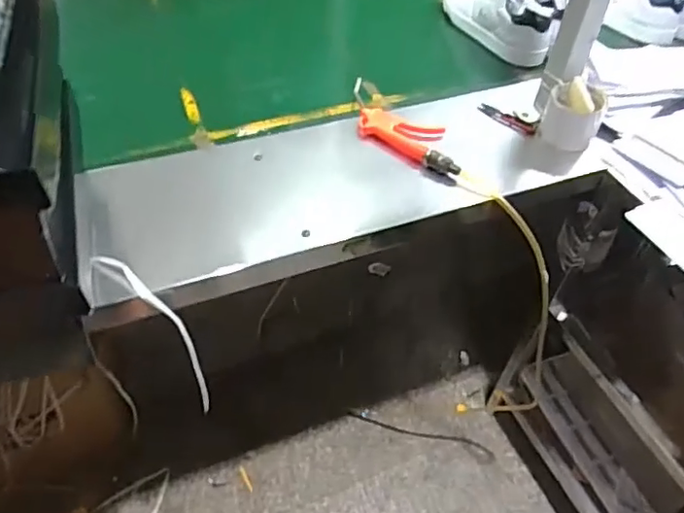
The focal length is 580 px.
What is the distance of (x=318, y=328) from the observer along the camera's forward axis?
4.907 feet

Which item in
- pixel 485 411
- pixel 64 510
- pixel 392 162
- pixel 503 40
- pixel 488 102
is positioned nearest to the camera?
pixel 392 162

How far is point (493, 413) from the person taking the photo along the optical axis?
1.355 meters

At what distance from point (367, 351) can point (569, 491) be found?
55.3 cm

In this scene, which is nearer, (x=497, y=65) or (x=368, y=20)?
(x=497, y=65)

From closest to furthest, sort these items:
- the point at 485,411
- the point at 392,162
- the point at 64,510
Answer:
the point at 392,162 → the point at 64,510 → the point at 485,411

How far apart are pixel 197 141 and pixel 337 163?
0.210m

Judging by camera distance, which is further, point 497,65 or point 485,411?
point 485,411

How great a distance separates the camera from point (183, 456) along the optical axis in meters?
1.240

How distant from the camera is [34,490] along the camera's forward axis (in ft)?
3.689

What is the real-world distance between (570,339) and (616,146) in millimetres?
371

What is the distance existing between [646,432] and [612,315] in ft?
0.628

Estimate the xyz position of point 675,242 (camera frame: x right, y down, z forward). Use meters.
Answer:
(0.428, -0.018, 0.745)

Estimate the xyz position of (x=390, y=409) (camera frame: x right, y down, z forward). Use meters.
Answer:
(0.111, 0.354, 1.343)

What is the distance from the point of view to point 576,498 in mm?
1140

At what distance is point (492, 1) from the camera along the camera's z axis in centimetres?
107.3

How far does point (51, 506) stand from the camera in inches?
44.70

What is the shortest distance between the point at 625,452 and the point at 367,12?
1.042m

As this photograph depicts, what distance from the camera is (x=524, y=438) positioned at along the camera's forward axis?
1264mm

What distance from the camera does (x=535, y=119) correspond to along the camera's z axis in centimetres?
90.0

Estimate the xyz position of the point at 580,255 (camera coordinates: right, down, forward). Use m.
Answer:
(0.388, -0.002, 0.945)

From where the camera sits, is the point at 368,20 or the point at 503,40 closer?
the point at 503,40

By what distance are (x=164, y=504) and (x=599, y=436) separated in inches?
35.12
